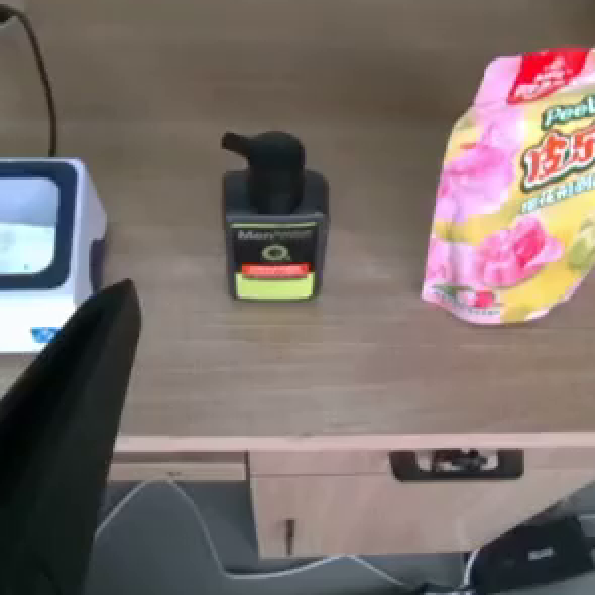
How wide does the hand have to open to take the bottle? Approximately 0.062 metres.
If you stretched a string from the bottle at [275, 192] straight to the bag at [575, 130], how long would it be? Best guess: 0.183 metres.
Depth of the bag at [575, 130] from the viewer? Estimated at 0.389 metres.
